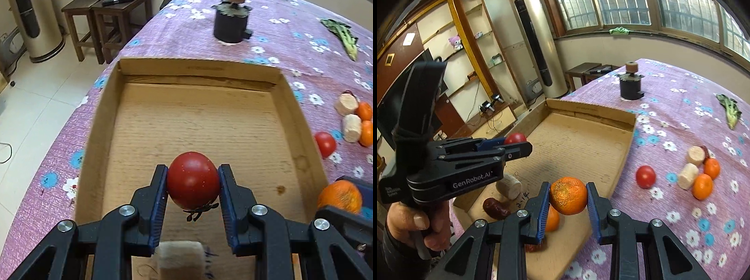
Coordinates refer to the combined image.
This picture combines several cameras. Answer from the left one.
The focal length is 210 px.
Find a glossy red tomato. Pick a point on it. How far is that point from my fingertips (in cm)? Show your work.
Where the fingertips would meet: at (192, 171), depth ≈ 13.1 cm
Glossy red tomato: at (193, 180), depth ≈ 10.2 cm
Forward = object depth - fingertip depth = 10.2 - 13.1 = -2.9 cm
Right of the fingertips ≈ 0.1 cm
Down from the fingertips ≈ -0.3 cm
Straight-line distance = √(forward² + right² + down²) = √((-2.9)² + 0.1² + (-0.3)²) = 2.9 cm
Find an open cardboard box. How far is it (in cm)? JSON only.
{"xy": [301, 118], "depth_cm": 20.5}
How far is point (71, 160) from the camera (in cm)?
18.5
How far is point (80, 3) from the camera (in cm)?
110.8
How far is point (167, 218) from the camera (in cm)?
15.9
